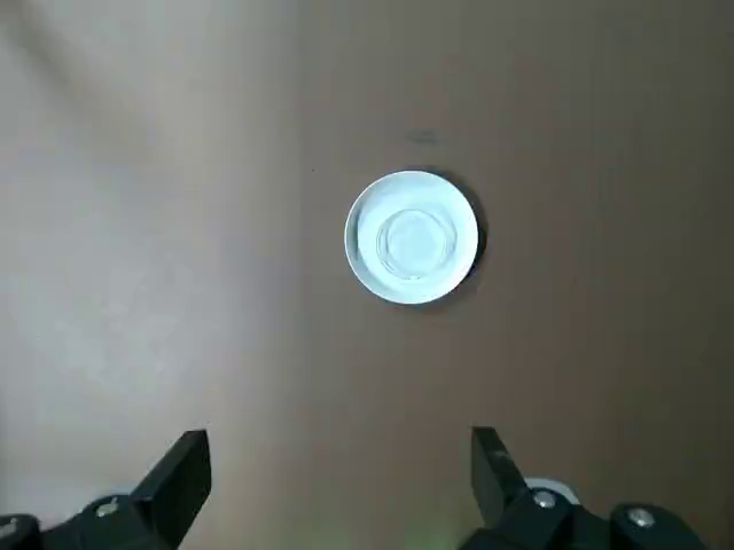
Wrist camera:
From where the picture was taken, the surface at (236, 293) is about 660 mm away.
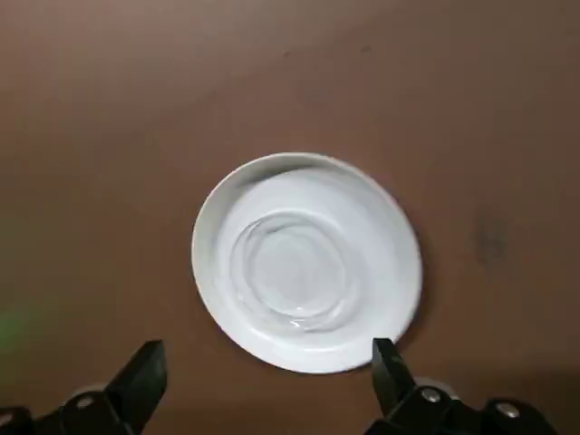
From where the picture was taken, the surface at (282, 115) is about 264 mm away.
